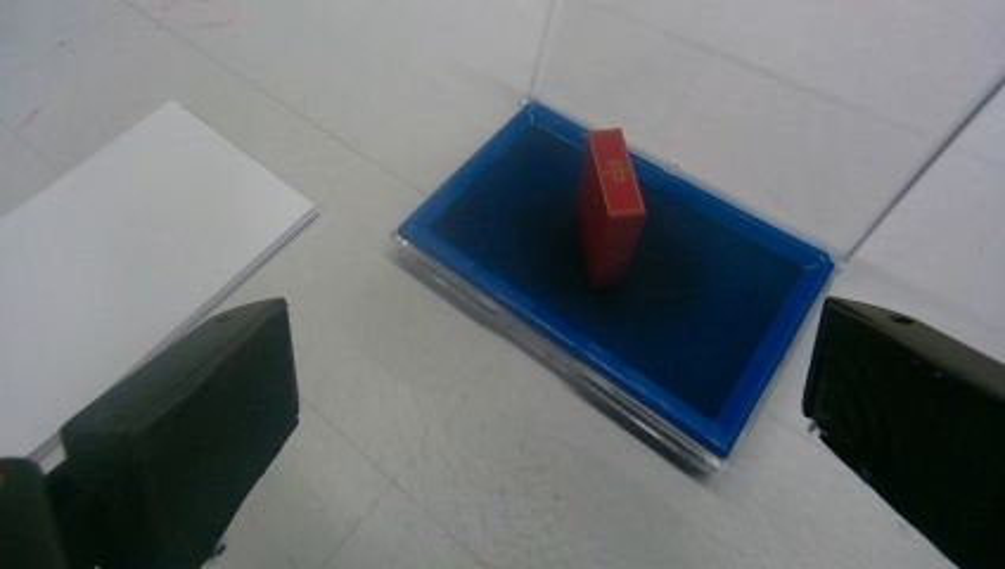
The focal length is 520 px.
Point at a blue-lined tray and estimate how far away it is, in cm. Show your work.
Position in the image: (671, 342)
Opposite edges: (447, 182), (775, 367)
Size in the image = √((775 − 447)² + (367 − 182)²) = 377 px
Physical size ≈ 13.1 cm
Distance = focal length × physical size ÷ size in the image = 520 × 13.1 ÷ 377 = 18.1 cm
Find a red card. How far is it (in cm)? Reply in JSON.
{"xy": [612, 207], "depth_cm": 14.1}
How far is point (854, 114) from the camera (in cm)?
22.9
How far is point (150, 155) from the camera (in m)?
0.233
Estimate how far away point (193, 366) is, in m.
0.065
